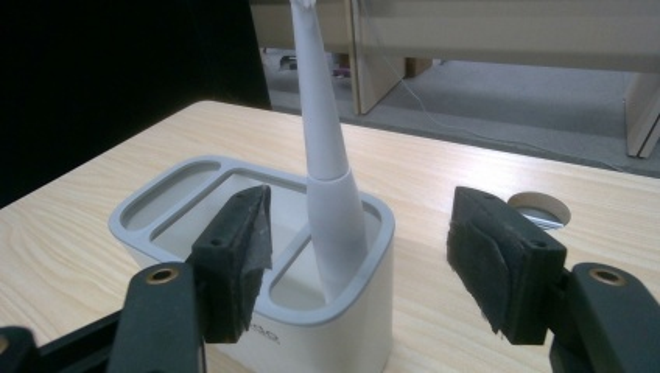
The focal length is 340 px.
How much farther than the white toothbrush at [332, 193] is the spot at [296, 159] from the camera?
The depth offset of the spot at [296, 159] relative to the white toothbrush at [332, 193] is 11.3 inches.
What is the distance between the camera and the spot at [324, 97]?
The photo places the spot at [324, 97] at a depth of 4.4 inches.
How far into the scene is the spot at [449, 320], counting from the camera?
The distance from the camera to the spot at [449, 320] is 9.2 inches.
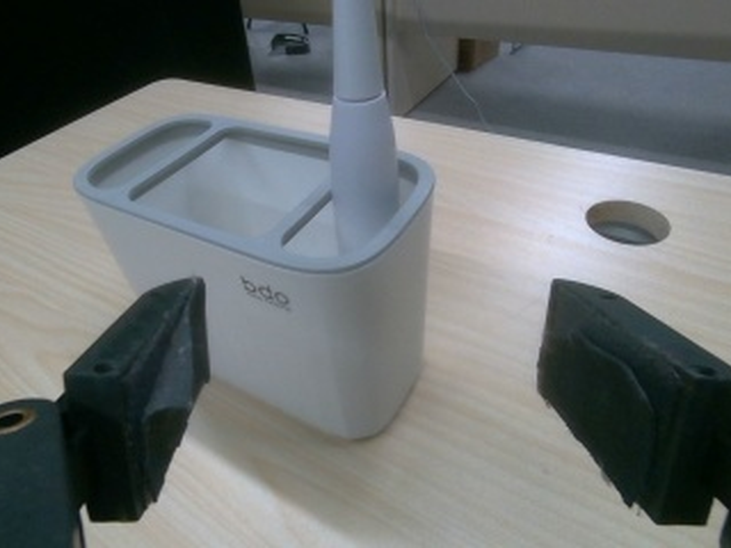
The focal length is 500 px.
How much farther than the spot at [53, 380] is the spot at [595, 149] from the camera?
The depth offset of the spot at [595, 149] relative to the spot at [53, 380] is 58.9 inches.
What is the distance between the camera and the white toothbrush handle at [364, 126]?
The photo places the white toothbrush handle at [364, 126] at a depth of 6.2 inches.
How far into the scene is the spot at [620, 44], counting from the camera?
The distance from the camera to the spot at [620, 44] is 56.9 inches.
